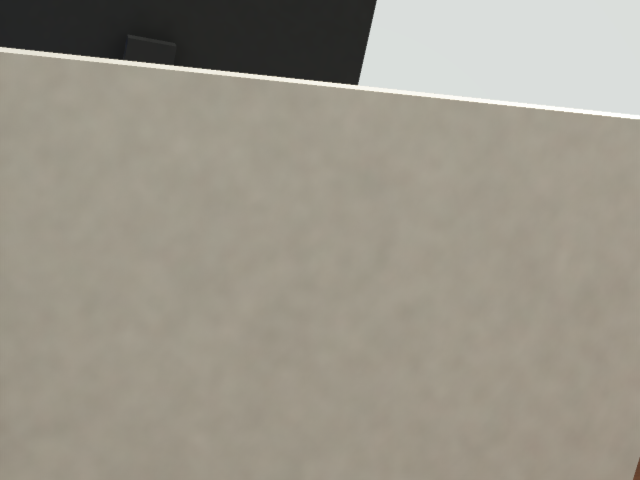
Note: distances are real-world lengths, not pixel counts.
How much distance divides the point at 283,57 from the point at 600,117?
379mm

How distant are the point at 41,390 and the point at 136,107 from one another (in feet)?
0.84

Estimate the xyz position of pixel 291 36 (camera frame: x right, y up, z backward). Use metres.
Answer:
(-0.033, 0.237, -1.539)

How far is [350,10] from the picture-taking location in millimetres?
1543

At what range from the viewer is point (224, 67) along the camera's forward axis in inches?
60.42

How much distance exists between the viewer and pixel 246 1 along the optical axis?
4.975ft

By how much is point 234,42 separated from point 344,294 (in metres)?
0.39

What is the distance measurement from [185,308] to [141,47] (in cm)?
41.4

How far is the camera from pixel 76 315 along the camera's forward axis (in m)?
1.13

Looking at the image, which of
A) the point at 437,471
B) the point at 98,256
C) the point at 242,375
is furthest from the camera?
the point at 437,471

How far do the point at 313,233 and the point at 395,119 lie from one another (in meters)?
0.13

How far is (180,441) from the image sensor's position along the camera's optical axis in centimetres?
123.5

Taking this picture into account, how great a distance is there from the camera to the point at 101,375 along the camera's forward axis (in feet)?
3.81

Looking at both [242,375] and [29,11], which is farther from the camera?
[29,11]

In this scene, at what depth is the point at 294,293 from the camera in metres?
1.25

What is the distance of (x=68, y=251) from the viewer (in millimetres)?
1101

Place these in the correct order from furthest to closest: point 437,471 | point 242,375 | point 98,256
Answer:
point 437,471 → point 242,375 → point 98,256

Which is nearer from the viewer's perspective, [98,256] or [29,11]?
[98,256]

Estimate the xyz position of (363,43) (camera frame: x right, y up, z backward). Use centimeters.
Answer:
(5.1, 23.2, -155.8)

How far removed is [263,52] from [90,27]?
0.657 ft

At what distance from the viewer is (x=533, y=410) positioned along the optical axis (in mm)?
1502

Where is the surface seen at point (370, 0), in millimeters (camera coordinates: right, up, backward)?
(59, 280, -1544)

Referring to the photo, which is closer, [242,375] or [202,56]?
[242,375]
